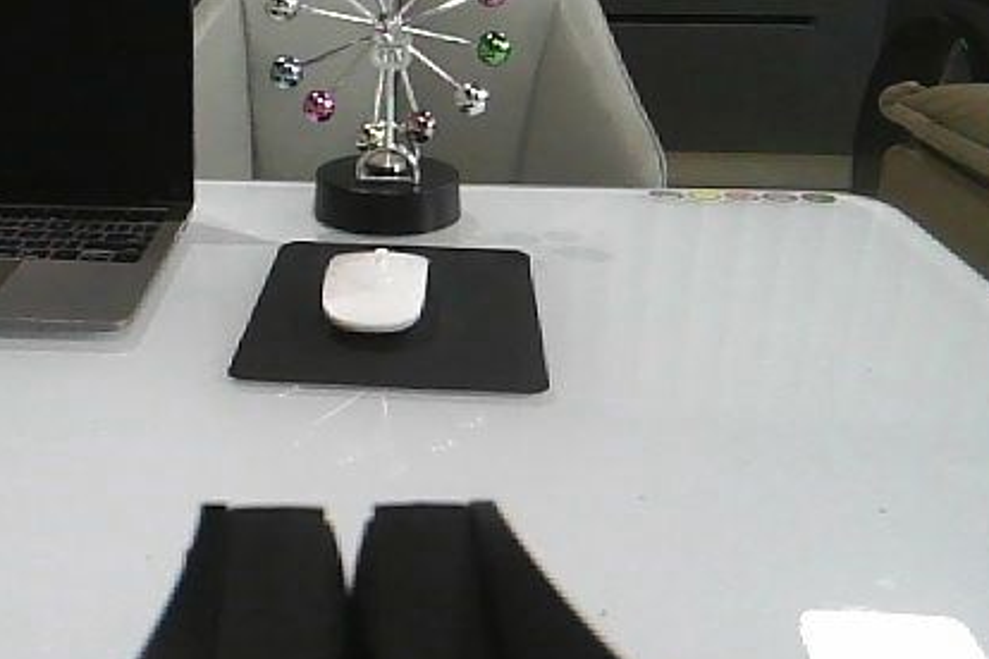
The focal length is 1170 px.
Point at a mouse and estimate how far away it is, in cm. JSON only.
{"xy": [371, 290], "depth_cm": 64.2}
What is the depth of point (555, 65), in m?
0.951
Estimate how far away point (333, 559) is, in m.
0.103
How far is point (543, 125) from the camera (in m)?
0.963
